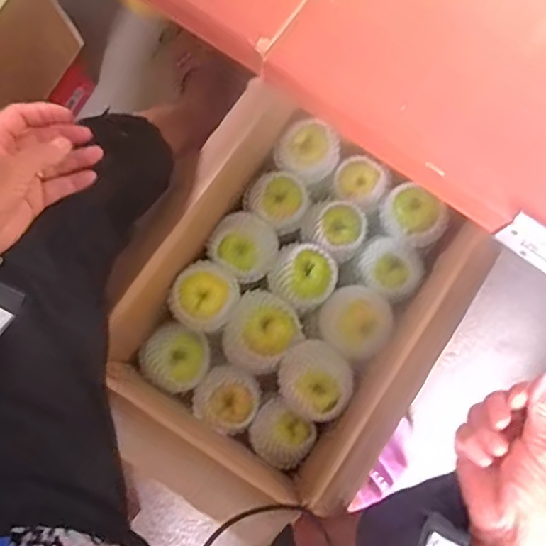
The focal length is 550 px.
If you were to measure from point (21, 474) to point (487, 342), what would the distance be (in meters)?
0.634

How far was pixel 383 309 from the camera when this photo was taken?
24.29 inches

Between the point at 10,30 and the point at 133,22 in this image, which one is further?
the point at 133,22

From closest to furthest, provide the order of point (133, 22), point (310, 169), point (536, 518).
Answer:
point (536, 518)
point (310, 169)
point (133, 22)

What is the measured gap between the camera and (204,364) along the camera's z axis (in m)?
0.679

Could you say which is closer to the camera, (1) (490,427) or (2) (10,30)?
(1) (490,427)

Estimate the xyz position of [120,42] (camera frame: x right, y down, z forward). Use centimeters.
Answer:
(-24.6, -37.1, 87.8)

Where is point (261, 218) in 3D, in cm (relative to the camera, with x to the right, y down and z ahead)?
(-1.4, -6.6, 66.1)

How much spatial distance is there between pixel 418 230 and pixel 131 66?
1.772ft

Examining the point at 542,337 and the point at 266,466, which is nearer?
the point at 266,466

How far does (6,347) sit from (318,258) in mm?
338

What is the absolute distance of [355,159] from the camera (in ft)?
2.229

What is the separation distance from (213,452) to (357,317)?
250mm

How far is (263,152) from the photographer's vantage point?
2.152 feet

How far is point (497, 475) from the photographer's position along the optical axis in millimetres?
366

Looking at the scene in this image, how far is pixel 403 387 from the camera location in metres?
0.583

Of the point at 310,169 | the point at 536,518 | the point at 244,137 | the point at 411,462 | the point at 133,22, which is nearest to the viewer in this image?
the point at 536,518

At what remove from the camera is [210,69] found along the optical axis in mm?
781

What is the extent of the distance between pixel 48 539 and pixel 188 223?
1.028 feet

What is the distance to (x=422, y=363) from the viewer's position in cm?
61.6

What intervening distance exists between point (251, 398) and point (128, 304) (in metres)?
0.202

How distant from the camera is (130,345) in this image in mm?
641

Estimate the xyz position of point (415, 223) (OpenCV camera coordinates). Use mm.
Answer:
(168, -59, 645)
